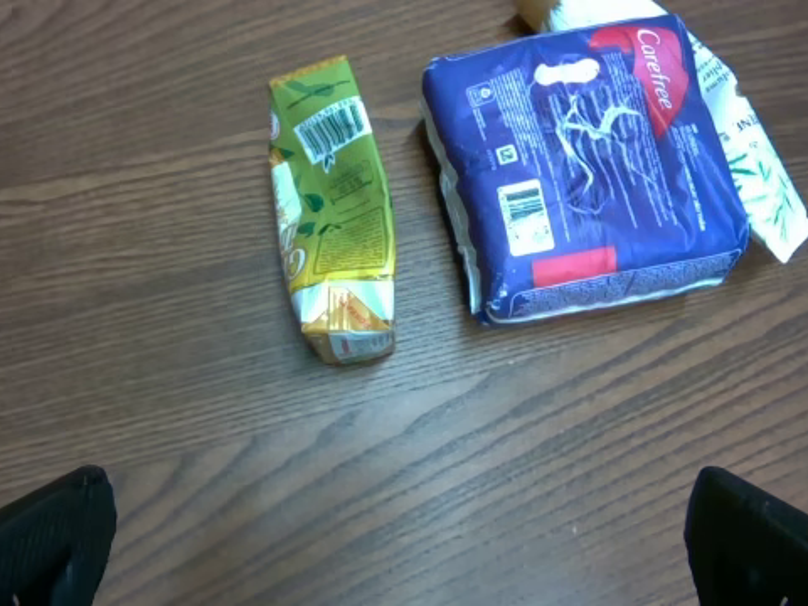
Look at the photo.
1. If the crinkled pale packet at (x=783, y=226) and the barcode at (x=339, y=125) traded places, would the barcode then be on the right or left of the crinkled pale packet at (x=783, y=226) in the photo?
Right.
2. Drag the crinkled pale packet at (x=783, y=226) horizontally toward the nearest side edge of the frame. Which of its sides is at the back, right or left?
Left.
3. Would a line sliding down from the top of the photo reach the barcode before the crinkled pale packet at (x=783, y=226)?
Yes.
4. Turn the image a quarter turn counterclockwise. Which of the crinkled pale packet at (x=783, y=226) or the barcode would then be further right?
The crinkled pale packet.
